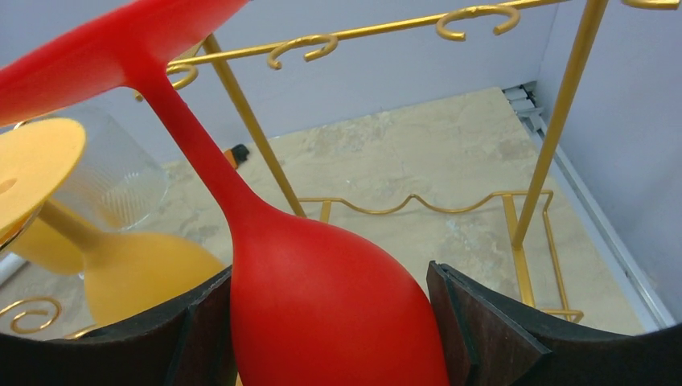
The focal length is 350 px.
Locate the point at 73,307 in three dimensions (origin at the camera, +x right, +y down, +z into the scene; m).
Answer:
(-0.411, 0.165, 0.517)

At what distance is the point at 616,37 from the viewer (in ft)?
1.305

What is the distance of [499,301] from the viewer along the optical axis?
94 mm

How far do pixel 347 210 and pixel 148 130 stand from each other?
0.392 meters

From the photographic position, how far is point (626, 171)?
1.374ft

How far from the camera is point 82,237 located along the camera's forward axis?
0.574 feet

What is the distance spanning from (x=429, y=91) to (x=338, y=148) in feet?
0.610

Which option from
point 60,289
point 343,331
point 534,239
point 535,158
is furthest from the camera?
point 60,289

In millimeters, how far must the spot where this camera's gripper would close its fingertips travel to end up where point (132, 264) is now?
120

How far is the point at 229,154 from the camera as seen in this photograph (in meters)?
0.631

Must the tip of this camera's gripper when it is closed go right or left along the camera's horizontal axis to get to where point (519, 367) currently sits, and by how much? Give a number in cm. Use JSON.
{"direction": "right", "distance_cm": 3.8}

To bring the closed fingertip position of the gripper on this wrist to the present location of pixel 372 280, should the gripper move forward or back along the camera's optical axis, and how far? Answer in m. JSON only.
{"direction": "back", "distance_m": 0.049}

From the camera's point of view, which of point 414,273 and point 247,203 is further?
point 414,273

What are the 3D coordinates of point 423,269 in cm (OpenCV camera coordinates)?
(9.6, 9.1, 44.0)

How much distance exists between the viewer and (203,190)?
60.4 cm

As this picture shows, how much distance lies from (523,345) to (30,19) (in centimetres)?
65.5

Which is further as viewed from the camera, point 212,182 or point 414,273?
point 414,273

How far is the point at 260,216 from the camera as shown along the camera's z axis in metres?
0.103

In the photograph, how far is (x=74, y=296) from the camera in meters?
0.529

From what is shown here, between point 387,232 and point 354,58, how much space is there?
275 millimetres

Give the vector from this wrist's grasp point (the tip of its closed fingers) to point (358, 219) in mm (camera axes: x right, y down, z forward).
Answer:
(17, 6, 355)

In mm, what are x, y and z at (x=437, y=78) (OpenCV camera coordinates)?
(150, -199, 581)

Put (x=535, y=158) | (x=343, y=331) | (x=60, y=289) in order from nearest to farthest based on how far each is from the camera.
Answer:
1. (x=343, y=331)
2. (x=535, y=158)
3. (x=60, y=289)

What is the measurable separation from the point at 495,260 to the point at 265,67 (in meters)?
0.431

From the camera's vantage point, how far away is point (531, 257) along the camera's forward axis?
0.419m

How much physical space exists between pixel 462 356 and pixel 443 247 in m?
0.364

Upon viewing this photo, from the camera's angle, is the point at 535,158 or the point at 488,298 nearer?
the point at 488,298
